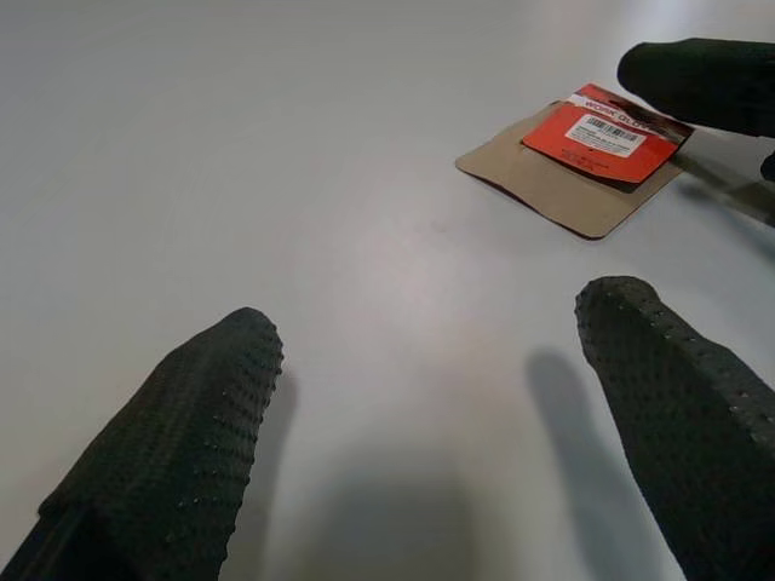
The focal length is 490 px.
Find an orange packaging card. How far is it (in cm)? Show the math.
Pixel: (601, 133)
Edge pixels: (553, 112), (664, 161)
Apparent span = sqrt((664 - 553)^2 + (161 - 112)^2) = 121 px
Physical span: about 5.1 cm
Depth = focal length * physical span / apparent span = 490 * 5.1 / 121 = 20.7 cm
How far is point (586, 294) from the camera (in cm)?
9.6
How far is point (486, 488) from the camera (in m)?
0.113
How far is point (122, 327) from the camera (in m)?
0.137
